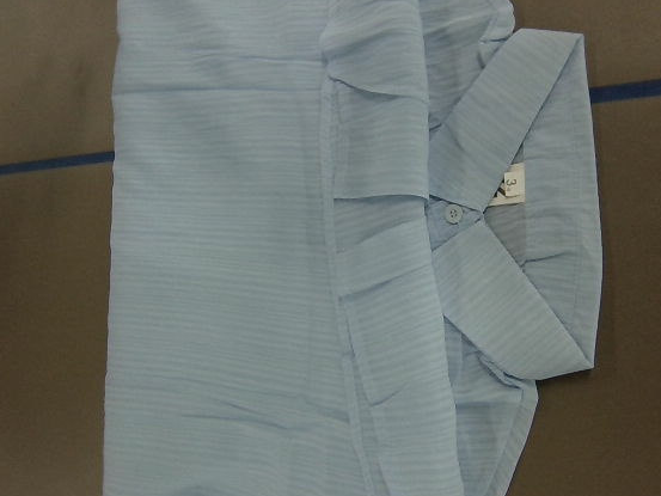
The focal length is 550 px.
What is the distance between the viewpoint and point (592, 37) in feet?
1.102

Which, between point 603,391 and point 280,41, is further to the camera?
point 280,41

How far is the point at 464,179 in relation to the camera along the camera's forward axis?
357 millimetres

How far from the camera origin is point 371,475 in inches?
14.17

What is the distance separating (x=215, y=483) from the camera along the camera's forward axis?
406 mm

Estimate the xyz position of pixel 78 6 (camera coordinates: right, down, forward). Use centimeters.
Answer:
(-23.6, -22.6, 52.0)

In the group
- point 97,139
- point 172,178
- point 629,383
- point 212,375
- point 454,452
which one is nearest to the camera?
point 629,383

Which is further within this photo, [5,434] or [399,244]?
[5,434]

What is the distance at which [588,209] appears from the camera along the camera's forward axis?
325 mm

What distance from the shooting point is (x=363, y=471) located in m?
0.362

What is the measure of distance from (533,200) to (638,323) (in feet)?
0.301

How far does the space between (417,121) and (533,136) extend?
0.242ft

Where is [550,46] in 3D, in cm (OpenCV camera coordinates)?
(13.5, -12.4, 33.9)

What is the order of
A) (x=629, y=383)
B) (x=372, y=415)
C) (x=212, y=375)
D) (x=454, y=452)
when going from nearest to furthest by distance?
(x=629, y=383) < (x=454, y=452) < (x=372, y=415) < (x=212, y=375)

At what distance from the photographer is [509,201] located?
1.130 feet

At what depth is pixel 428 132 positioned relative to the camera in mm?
372

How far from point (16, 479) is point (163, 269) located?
0.244 metres

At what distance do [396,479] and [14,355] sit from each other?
370 millimetres

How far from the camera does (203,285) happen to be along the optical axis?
16.90 inches

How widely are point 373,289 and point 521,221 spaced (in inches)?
4.10

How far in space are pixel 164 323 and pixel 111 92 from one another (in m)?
0.212

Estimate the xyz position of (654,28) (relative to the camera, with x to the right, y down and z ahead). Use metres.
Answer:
(0.190, -0.129, 0.322)
